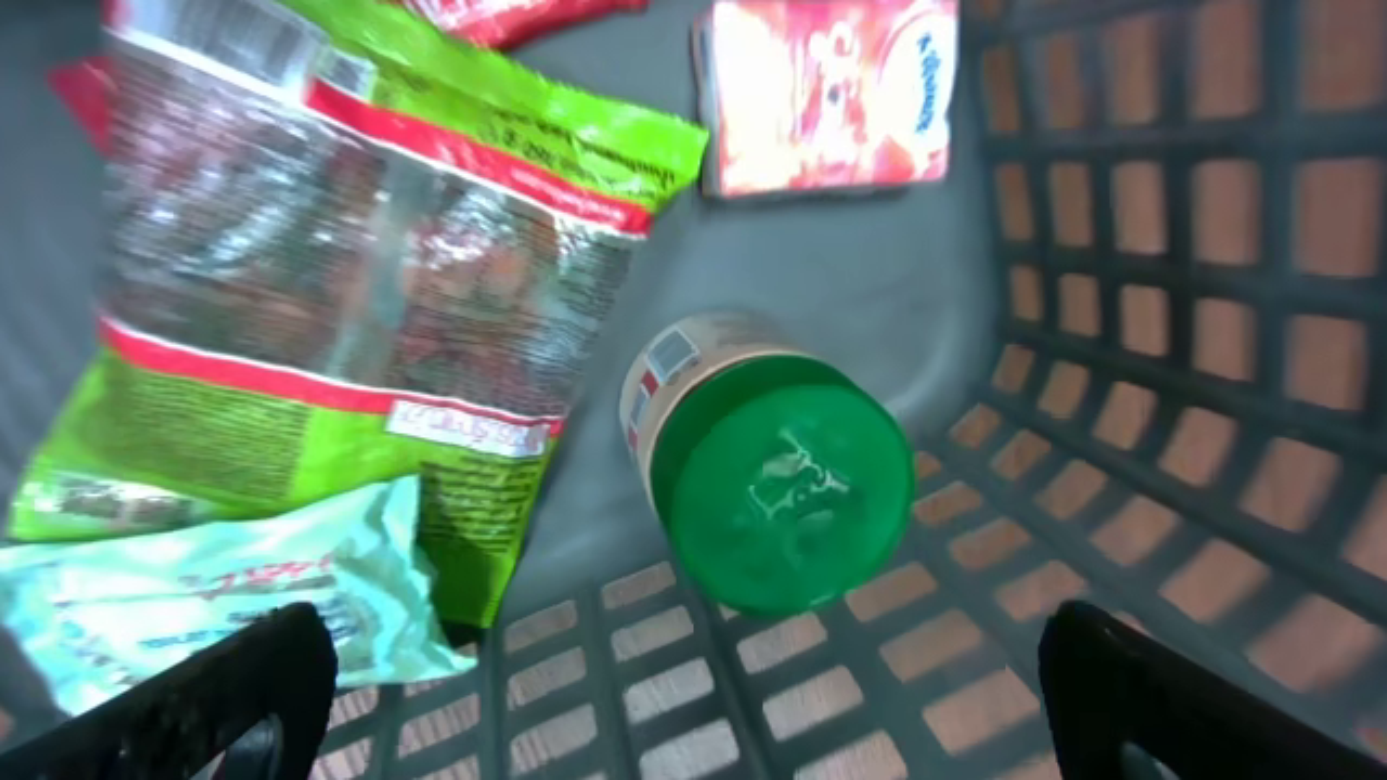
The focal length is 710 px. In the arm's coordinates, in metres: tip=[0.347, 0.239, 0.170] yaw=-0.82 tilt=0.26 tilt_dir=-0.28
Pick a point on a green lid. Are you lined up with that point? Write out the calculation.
Green lid: pixel (779, 488)
Where the gripper would land: (594, 364)
Error right in the picture ~ 0.039 m
Error up in the picture ~ -0.016 m
Picture right, in the arm's axes = (cos(yaw), sin(yaw)) = (cos(-0.82), sin(-0.82)) = (0.682, -0.731)
Picture up, in the arm's axes = (-sin(yaw), cos(yaw)) = (0.731, 0.682)
Move = error right * picture right + error up * picture up = 0.039 * (0.682, -0.731) + (-0.016) * (0.731, 0.682) = (0.015, -0.039) m
Target = tip + move = (0.347, 0.239) + (0.015, -0.039) = (0.362, 0.200) m
Length of the move = sqrt(0.015**2 + (-0.039)**2) = 0.042 m
Lined up (within 0.02 m)? 0.042 >= 0.02, so no
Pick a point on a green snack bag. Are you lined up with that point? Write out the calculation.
Green snack bag: pixel (369, 282)
Where the gripper would land: (594, 364)
Error right in the picture ~ -0.058 m
Error up in the picture ~ 0.031 m
Picture right, in the arm's axes = (cos(yaw), sin(yaw)) = (cos(-0.82), sin(-0.82)) = (0.682, -0.731)
Picture up, in the arm's axes = (-sin(yaw), cos(yaw)) = (0.731, 0.682)
Move = error right * picture right + error up * picture up = -0.058 * (0.682, -0.731) + 0.031 * (0.731, 0.682) = (-0.017, 0.064) m
Target = tip + move = (0.347, 0.239) + (-0.017, 0.064) = (0.330, 0.303) m
Length of the move = sqrt((-0.017)**2 + 0.064**2) = 0.066 m
Lined up (within 0.02 m)? 0.066 >= 0.02, so no
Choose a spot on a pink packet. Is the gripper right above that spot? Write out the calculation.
Pink packet: pixel (828, 98)
Where the gripper would land: (594, 364)
Error right in the picture ~ 0.072 m
Error up in the picture ~ 0.080 m
Picture right, in the arm's axes = (cos(yaw), sin(yaw)) = (cos(-0.82), sin(-0.82)) = (0.682, -0.731)
Picture up, in the arm's axes = (-sin(yaw), cos(yaw)) = (0.731, 0.682)
Move = error right * picture right + error up * picture up = 0.072 * (0.682, -0.731) + 0.080 * (0.731, 0.682) = (0.108, 0.002) m
Target = tip + move = (0.347, 0.239) + (0.108, 0.002) = (0.455, 0.241) m
Length of the move = sqrt(0.108**2 + 0.002**2) = 0.108 m
Lined up (within 0.02 m)? 0.108 >= 0.02, so no
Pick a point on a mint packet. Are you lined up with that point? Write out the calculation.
Mint packet: pixel (193, 596)
Where the gripper would land: (594, 364)
Error right in the picture ~ -0.119 m
Error up in the picture ~ -0.060 m
Picture right, in the arm's axes = (cos(yaw), sin(yaw)) = (cos(-0.82), sin(-0.82)) = (0.682, -0.731)
Picture up, in the arm's axes = (-sin(yaw), cos(yaw)) = (0.731, 0.682)
Move = error right * picture right + error up * picture up = -0.119 * (0.682, -0.731) + (-0.060) * (0.731, 0.682) = (-0.125, 0.046) m
Target = tip + move = (0.347, 0.239) + (-0.125, 0.046) = (0.222, 0.285) m
Length of the move = sqrt((-0.125)**2 + 0.046**2) = 0.133 m
Lined up (within 0.02 m)? 0.133 >= 0.02, so no
